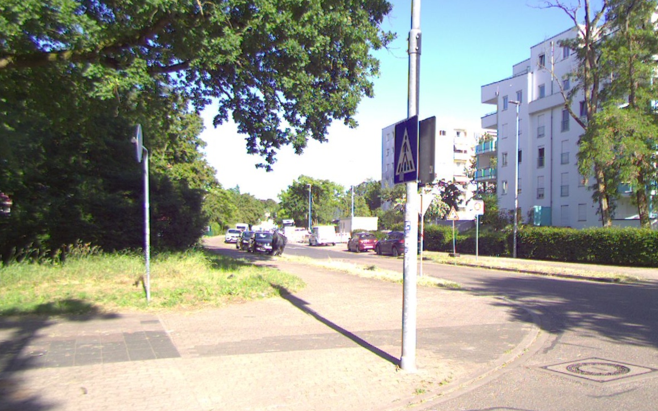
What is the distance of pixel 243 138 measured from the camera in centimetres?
2222

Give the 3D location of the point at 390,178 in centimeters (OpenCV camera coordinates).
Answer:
(80, -33, 688)

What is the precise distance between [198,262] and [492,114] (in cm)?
4519

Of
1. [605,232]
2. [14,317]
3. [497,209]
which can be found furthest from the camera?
[497,209]

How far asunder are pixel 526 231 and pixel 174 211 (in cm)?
1878

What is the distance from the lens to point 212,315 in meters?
9.36

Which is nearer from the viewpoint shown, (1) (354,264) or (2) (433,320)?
(2) (433,320)

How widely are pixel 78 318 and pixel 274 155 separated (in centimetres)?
1409

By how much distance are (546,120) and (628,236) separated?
1110 inches

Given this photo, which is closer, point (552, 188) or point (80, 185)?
point (80, 185)

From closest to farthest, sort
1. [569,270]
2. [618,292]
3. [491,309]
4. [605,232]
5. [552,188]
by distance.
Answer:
[491,309]
[618,292]
[569,270]
[605,232]
[552,188]

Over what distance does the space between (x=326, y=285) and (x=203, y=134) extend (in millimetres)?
35282

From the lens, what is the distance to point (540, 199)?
49.2 m

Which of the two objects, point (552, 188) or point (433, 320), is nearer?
point (433, 320)

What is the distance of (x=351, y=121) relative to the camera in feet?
64.4

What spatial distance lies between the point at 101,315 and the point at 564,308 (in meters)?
8.83

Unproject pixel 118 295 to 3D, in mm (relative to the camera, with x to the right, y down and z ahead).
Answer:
(-3885, 1611, 10471)

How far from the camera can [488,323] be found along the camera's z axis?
30.2ft

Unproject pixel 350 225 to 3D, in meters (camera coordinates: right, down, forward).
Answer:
(2.42, 2.10, 58.80)

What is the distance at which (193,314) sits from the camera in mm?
9488

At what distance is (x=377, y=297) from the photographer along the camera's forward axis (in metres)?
11.9

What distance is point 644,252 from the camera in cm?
2213

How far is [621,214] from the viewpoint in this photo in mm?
39927
